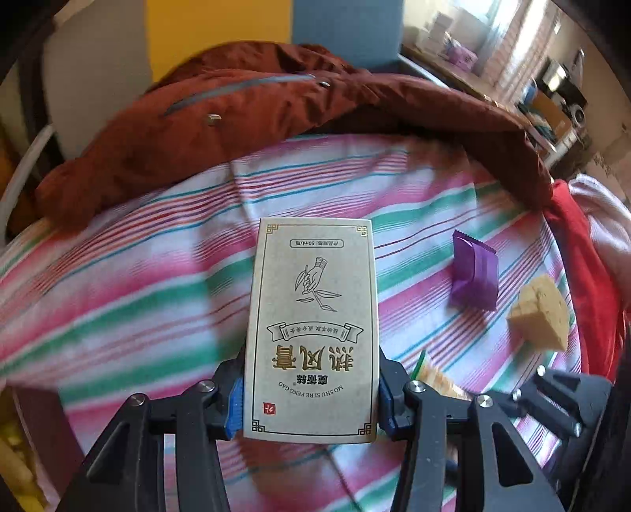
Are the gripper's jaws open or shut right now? The jaws are open, held apart with the box between them.
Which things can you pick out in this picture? I can see a printed box, a striped cloth, a reddish-brown jacket, a small purple packet, a pale yellow block, some red fabric and black gripper parts.
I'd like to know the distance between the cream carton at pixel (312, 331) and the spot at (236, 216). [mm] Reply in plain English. The cream carton at pixel (312, 331) and the spot at (236, 216) are 124 mm apart.
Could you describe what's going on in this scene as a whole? A black gripper has a box with East Asian characters and a drawing of a hand holding a sprig between its jaws, above a brightly striped cloth. A reddish-brown jacket lies across the far side of the cloth, with a small purple packet and a pale yellow block off to the right. A cluttered surface near a curtained window is blurred in the background.
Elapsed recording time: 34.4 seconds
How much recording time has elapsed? The elapsed recording time is 34.4 seconds.
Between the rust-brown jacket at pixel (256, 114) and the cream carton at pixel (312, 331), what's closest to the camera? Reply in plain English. Of the rust-brown jacket at pixel (256, 114) and the cream carton at pixel (312, 331), the one in front from the camera's view is the cream carton.
